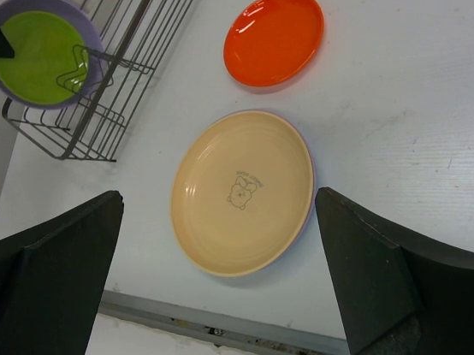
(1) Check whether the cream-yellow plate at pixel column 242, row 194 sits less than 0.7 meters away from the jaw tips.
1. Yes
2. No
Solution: 1.
